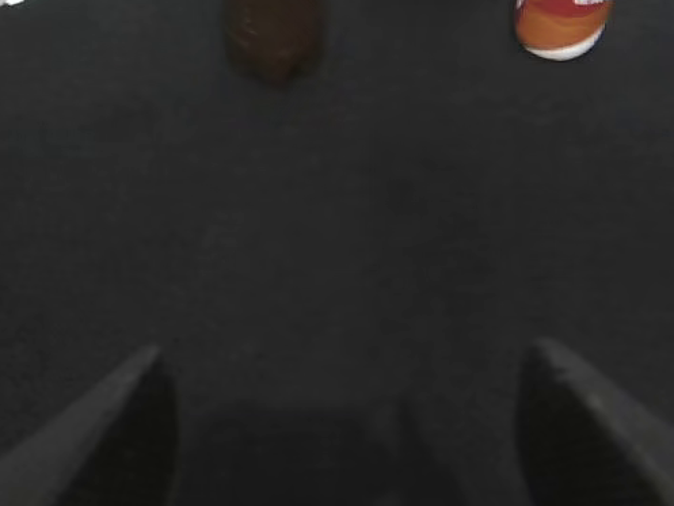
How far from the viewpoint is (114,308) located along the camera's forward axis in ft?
1.034

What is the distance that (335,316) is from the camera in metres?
0.312

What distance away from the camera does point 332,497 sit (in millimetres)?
270

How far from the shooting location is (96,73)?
1.292ft

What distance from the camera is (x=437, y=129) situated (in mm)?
371

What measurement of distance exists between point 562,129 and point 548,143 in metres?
0.014

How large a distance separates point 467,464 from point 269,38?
0.251 metres

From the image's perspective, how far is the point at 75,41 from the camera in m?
0.407

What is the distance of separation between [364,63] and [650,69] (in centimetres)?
17.0

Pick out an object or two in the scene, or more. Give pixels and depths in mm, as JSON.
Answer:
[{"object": "orange Nescafe can", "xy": [568, 7], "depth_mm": 378}]

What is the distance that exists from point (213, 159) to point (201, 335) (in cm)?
10.3

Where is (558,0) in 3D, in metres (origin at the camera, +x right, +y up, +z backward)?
(0.126, 0.144, -0.378)

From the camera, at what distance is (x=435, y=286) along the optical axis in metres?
0.320

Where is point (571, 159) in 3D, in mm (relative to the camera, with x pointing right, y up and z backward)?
(128, 51, -360)

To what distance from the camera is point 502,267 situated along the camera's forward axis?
325 millimetres
